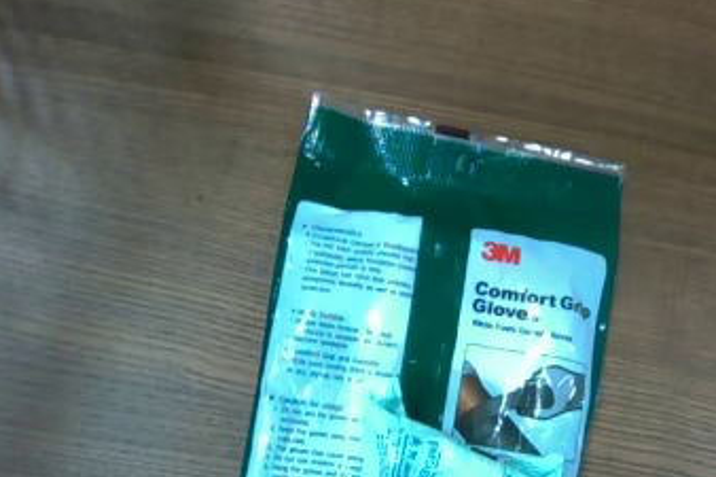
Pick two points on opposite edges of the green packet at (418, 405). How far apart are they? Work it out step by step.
Real size ≈ 12.7 cm
Edge pixels: (260, 379), (584, 434)
Apparent size = sqrt((584 - 260)^2 + (434 - 379)^2) = 329 px
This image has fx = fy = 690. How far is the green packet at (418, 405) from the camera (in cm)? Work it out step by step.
Distance from the camera = focal length * real size / apparent size = 690 * 12.7 / 329 = 26.6 cm
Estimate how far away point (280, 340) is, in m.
0.263
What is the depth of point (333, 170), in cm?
28.2
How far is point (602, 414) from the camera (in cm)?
28.5
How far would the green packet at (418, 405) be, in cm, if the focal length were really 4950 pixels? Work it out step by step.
Distance from the camera = focal length * real size / apparent size = 4950 * 12.7 / 329 = 191.1 cm
